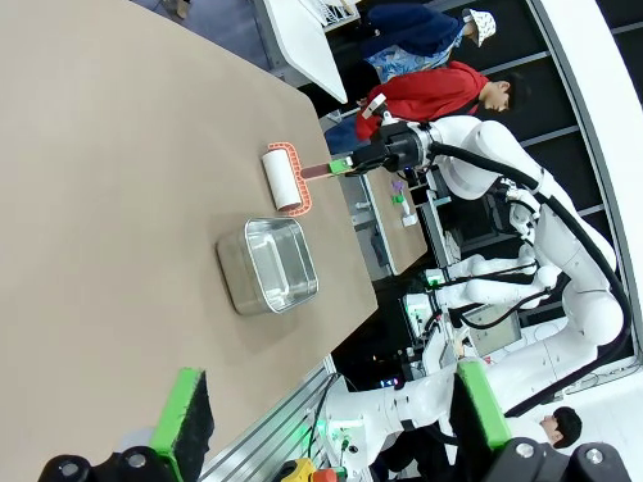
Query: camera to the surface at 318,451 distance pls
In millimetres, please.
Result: 961 millimetres.
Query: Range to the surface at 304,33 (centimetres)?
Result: 142.8 centimetres.
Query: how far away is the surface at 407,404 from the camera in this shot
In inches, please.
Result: 38.4 inches.
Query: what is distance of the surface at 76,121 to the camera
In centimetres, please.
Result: 41.9 centimetres.
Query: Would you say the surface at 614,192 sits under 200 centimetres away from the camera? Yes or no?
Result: No.
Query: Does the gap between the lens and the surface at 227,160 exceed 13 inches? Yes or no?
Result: Yes.
